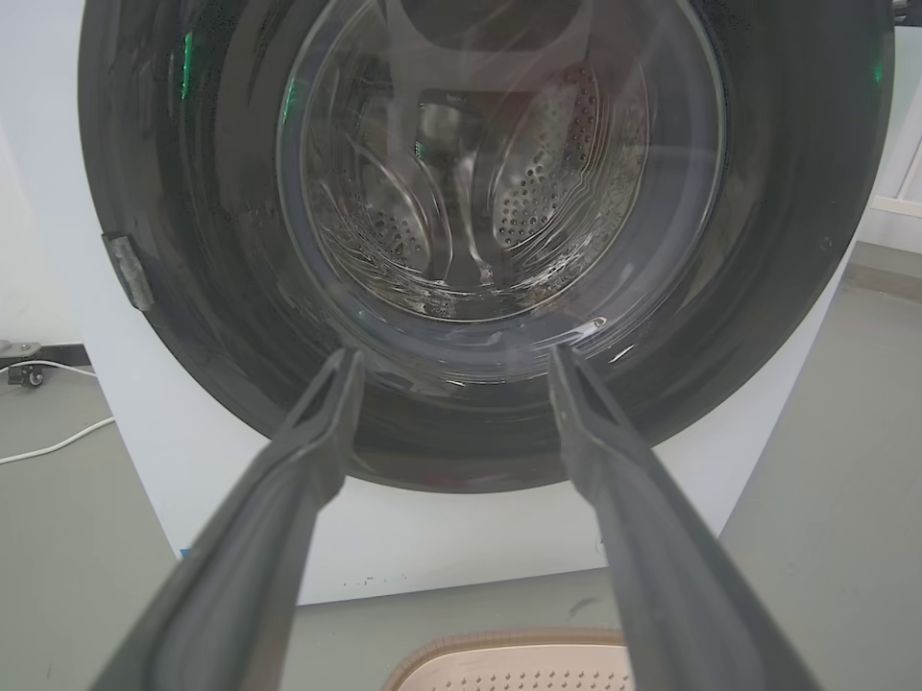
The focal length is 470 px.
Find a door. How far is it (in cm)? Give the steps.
Pixel: (172, 241)
Opposite edges: (107, 247), (848, 247)
Span in the image = 848 − 107 = 741 px
Physical span ≈ 48.9 cm
Depth = focal length × physical span / span in the image = 470 × 48.9 / 741 = 31.0 cm
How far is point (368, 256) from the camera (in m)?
0.379
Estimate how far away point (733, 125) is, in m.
0.310
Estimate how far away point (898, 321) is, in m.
1.206
